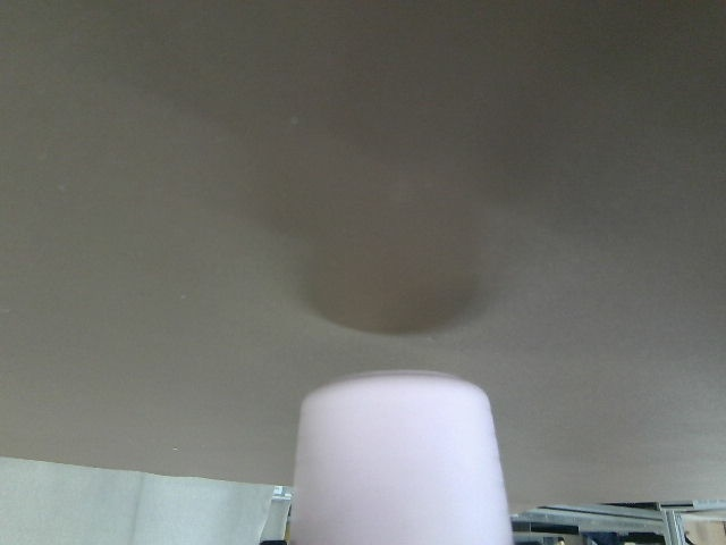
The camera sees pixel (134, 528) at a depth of 109.3 centimeters.
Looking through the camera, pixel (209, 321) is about 18.1 centimeters away.
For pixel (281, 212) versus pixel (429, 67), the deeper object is pixel (281, 212).
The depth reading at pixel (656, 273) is 13.6 centimeters.
